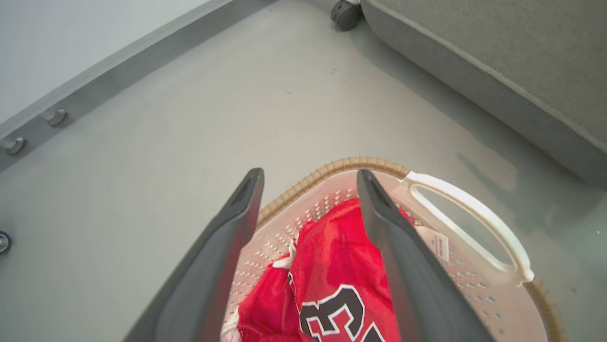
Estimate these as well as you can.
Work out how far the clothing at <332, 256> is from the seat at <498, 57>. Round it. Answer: Approx. 30 cm
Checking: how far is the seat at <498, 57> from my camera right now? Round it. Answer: Approx. 27 cm
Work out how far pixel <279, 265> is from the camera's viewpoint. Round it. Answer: Approx. 25 cm
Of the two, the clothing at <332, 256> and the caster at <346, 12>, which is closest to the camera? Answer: The clothing
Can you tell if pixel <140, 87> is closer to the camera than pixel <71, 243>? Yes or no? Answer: No
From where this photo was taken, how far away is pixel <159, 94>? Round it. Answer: Approx. 43 cm
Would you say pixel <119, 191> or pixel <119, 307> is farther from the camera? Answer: Pixel <119, 191>
